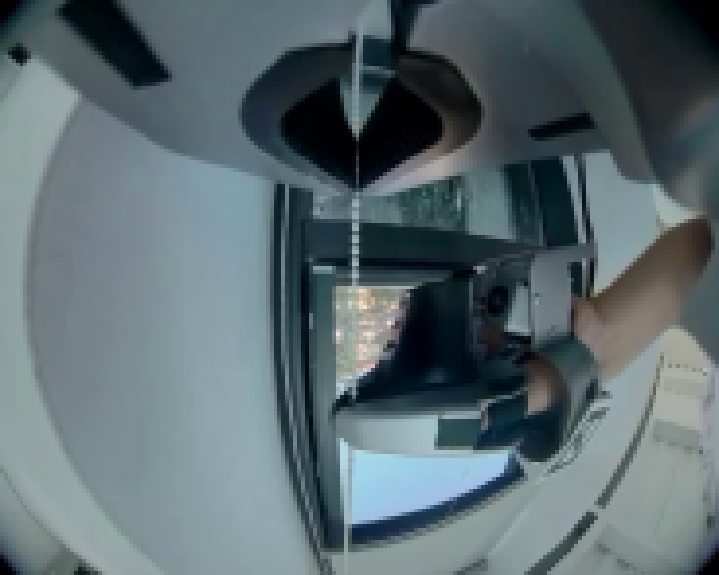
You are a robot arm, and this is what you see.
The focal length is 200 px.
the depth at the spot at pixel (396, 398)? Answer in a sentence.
From the lens, the spot at pixel (396, 398) is about 4.3 inches away.
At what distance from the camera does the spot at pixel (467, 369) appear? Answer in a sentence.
Relative to the camera, the spot at pixel (467, 369) sits at a depth of 4.8 inches.
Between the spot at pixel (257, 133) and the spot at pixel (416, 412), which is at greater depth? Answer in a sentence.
Depth comparison of the spot at pixel (257, 133) and the spot at pixel (416, 412): the farther is the spot at pixel (416, 412).
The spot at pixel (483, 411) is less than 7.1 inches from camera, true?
Yes
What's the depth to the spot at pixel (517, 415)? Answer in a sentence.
Relative to the camera, the spot at pixel (517, 415) sits at a depth of 3.8 inches.
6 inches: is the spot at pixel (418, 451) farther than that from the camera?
No
